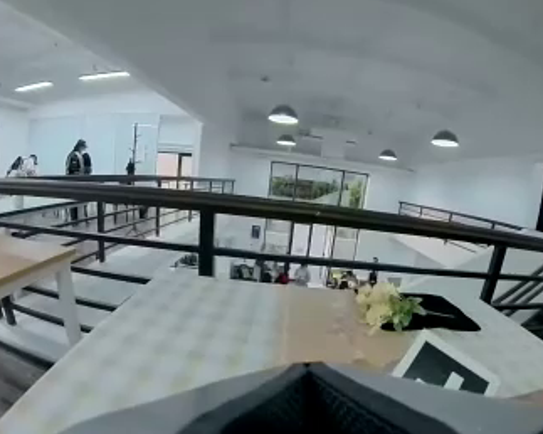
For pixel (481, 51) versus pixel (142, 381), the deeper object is pixel (481, 51).
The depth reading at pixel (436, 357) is 0.4ft.
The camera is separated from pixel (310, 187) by 21.4ft.
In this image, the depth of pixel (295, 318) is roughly 2.0ft.
